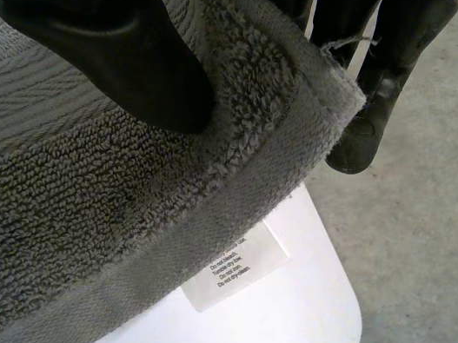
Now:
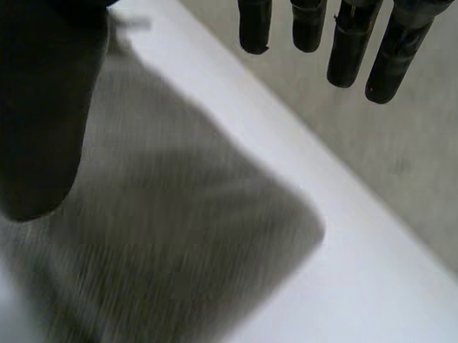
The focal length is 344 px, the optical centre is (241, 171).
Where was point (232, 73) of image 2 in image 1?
out of view
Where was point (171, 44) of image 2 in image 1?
out of view
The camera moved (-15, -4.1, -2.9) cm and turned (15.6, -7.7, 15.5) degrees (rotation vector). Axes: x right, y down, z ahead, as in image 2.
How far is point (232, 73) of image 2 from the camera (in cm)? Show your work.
Same point in image 1: out of view, so can't triangulate
Estimated depth ≈ 66.8 cm
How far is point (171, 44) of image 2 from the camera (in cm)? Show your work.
Same point in image 1: out of view, so can't triangulate
Estimated depth ≈ 60.6 cm
